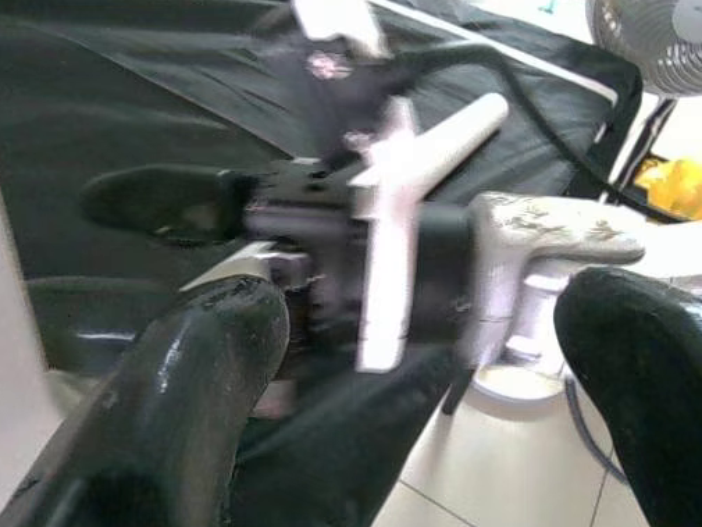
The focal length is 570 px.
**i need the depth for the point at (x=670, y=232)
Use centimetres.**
Somewhere near 18.0 cm.

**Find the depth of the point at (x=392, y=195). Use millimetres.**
Around 159 mm.

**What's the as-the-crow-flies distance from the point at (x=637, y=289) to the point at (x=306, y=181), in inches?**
Just about 4.7 in.

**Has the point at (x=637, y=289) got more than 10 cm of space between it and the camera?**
no

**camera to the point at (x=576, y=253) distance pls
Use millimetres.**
Its depth is about 160 mm.

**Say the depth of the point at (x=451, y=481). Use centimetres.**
About 98.6 cm from the camera.

